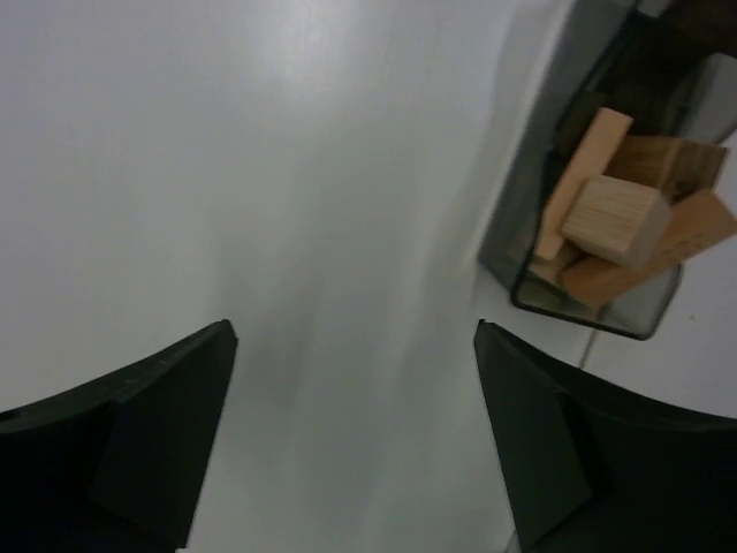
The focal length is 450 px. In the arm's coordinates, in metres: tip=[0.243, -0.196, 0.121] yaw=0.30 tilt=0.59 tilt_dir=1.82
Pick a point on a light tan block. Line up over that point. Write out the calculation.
Light tan block: at (617, 219)
Spot straight below the gripper: (353, 255)
Offset right in the image ≈ 0.110 m
Offset up in the image ≈ 0.031 m
Image right, in the arm's axes = (cos(yaw), sin(yaw)) = (cos(0.30), sin(0.30)) = (0.955, 0.296)
Image up, in the arm's axes = (-sin(yaw), cos(yaw)) = (-0.296, 0.955)
Move = offset right × image right + offset up × image up = 0.110 × (0.955, 0.296) + 0.031 × (-0.296, 0.955) = (0.096, 0.062) m
New position = tip + move = (0.243, -0.196) + (0.096, 0.062) = (0.339, -0.134) m
Distance to move = √(0.096² + 0.062²) = 0.114 m
Lined up to begin with (within 0.02 m)? 0.114 ≥ 0.02, so no
